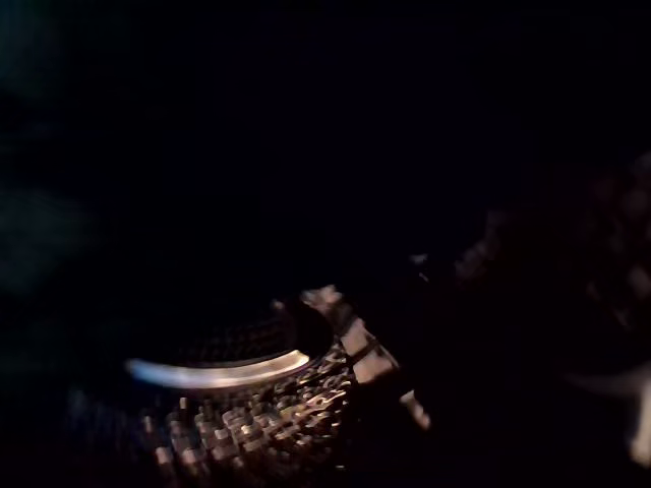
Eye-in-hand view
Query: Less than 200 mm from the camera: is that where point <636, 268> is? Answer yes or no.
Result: Yes.
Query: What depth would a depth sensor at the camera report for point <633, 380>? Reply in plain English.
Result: 112 mm, roughly.
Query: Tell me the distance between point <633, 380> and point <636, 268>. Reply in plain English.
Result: Looks like 42 mm.
